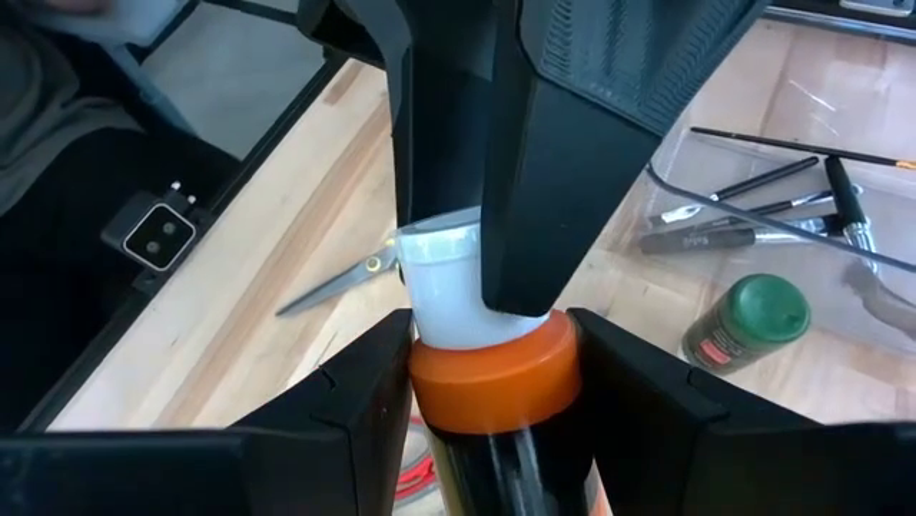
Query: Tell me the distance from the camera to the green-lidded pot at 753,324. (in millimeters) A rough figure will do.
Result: About 203 millimeters from the camera.
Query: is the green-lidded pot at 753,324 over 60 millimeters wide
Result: No
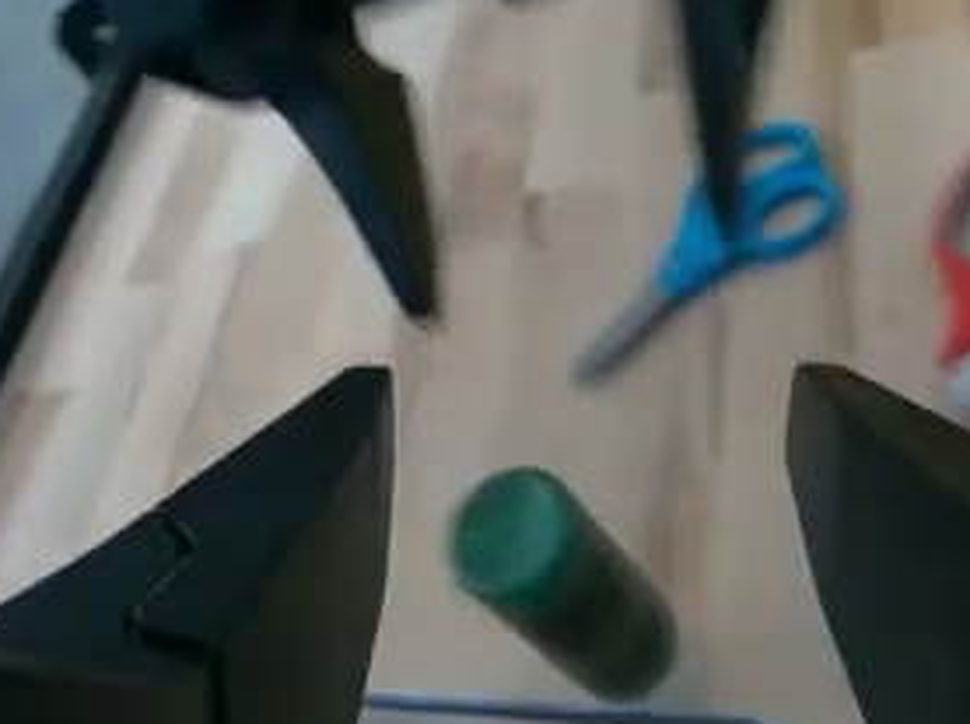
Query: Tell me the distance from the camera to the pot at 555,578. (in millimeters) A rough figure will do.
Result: About 255 millimeters from the camera.
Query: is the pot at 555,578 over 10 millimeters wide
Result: Yes
